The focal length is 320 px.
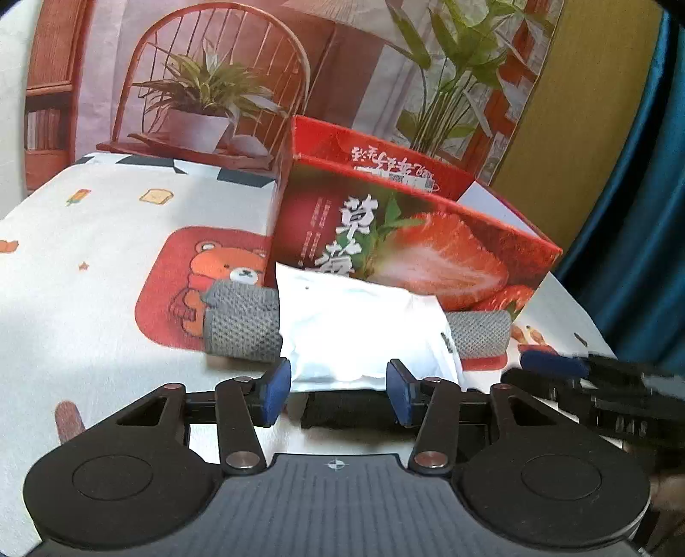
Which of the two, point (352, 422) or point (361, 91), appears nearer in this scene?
point (352, 422)

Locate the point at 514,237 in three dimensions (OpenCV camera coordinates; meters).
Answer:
(0.166, -0.046, 0.268)

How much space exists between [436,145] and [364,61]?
251mm

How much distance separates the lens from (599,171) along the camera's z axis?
581 millimetres

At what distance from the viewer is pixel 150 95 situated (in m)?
0.487

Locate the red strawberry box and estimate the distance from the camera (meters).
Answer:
(411, 257), 0.268 meters

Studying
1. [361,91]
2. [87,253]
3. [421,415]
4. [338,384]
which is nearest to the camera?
[421,415]

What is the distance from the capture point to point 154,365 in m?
0.183

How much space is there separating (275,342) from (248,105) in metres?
0.549

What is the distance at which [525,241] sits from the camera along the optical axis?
0.892 feet

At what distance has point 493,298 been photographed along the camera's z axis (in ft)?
1.023

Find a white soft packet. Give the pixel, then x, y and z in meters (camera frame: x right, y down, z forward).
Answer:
(360, 330), at (0.015, 0.030, 0.217)

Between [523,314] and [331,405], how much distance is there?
348 mm

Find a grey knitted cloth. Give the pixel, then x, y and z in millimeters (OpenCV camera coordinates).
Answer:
[244, 326], at (-59, 25, 195)

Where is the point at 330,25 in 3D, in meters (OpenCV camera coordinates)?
(-0.016, -0.503, 0.467)

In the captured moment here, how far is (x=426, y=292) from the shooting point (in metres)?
0.293

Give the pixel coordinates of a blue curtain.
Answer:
[634,214]

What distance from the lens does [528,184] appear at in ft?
2.199

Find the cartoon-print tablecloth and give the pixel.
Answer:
[107, 257]

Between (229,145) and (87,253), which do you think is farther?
(229,145)

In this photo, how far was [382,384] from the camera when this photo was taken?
0.187 m

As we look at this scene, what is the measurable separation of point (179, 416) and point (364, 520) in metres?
0.058
